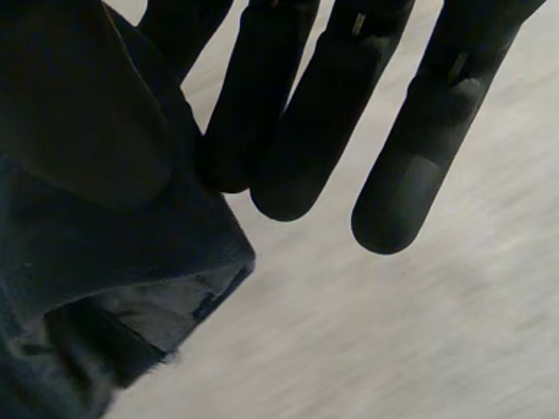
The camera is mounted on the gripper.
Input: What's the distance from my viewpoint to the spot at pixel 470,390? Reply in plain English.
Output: Around 0.548 m.
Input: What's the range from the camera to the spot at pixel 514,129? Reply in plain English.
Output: About 0.631 m from the camera.
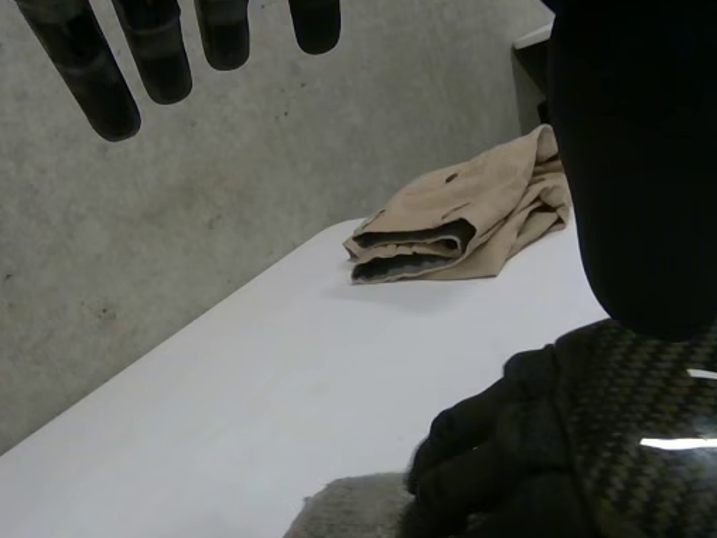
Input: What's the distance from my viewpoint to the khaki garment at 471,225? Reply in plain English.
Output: Around 0.543 m.
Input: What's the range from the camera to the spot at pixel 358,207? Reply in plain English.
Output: About 1.069 m from the camera.
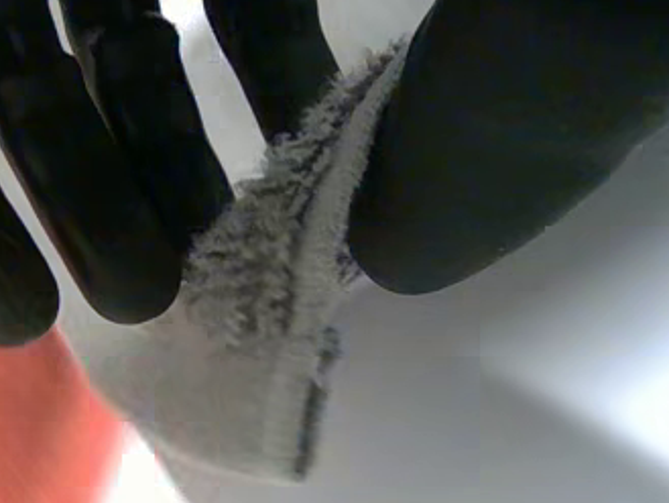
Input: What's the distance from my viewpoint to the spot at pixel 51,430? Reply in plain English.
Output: Around 0.276 m.
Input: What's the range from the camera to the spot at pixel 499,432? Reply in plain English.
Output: About 0.202 m from the camera.
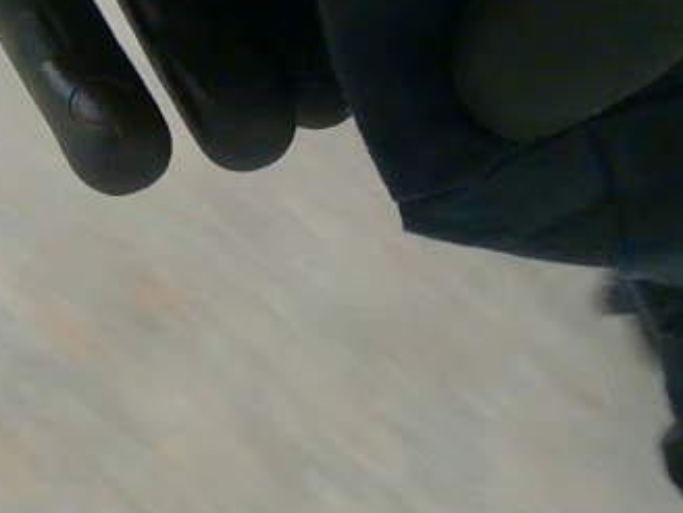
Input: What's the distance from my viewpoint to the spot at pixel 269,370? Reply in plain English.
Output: Around 0.559 m.
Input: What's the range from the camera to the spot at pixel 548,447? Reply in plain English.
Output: About 0.554 m from the camera.
